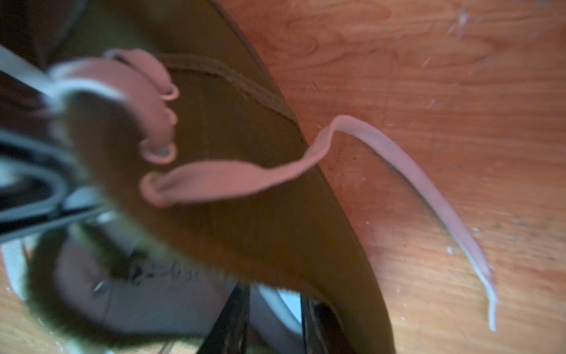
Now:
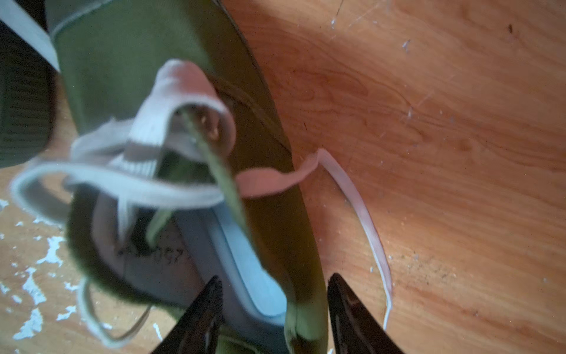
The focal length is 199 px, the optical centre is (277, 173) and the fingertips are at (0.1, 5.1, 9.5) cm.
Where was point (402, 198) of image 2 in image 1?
[478, 143]
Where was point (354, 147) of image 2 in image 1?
[387, 93]
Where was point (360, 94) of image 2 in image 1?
[379, 20]
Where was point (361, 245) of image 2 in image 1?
[426, 220]
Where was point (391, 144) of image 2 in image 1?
[442, 72]
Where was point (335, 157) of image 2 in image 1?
[360, 116]
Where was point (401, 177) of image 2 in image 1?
[470, 113]
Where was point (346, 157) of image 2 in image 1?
[379, 108]
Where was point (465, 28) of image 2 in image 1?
out of view
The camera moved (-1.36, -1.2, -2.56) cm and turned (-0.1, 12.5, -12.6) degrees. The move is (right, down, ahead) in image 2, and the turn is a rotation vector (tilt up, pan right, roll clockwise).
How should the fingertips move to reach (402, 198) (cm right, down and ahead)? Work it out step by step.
Match in image 1: (478, 143)
Lens distortion: small, but non-square pixels can throw off triangulation
Depth by eye ≈ 15.0 cm
Right of the camera = (x - centre x) × depth / focal length = (402 - 277) × 15.0 / 199 = 9.4 cm
Down from the camera = (y - centre y) × depth / focal length = (198 - 173) × 15.0 / 199 = 1.9 cm
From the fingertips = (right, down, depth) - fingertips = (9.4, 1.9, 15.0) - (0.1, 5.1, 9.5) = (9.3, -3.2, 5.5) cm
Between the fingers? no
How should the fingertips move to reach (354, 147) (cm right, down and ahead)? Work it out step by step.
Match in image 1: (387, 93)
Lens distortion: small
Corrected for the turn = (387, 93) rotated by (0.1, -12.5, 12.6) degrees = (349, 119)
Parallax in y = 119 - 147 = -28 px
Pixels from centre = 119 - 173 = -54 px
Depth = (focal length × move down - pixels from centre × move ahead) / parallax = (199 × (-1.2) - (-54) × (-2.56)) / (-28) = (-238.8 - 138.24) / (-28) = -377.04 / (-28) = 13.5 cm
Right of the camera ≈ 5.3 cm
Down from the camera ≈ -1.6 cm
From the fingertips = (right, down, depth) - fingertips = (5.3, -1.6, 13.5) - (0.1, 5.1, 9.5) = (5.2, -6.7, 4.0) cm
Between the fingers? no
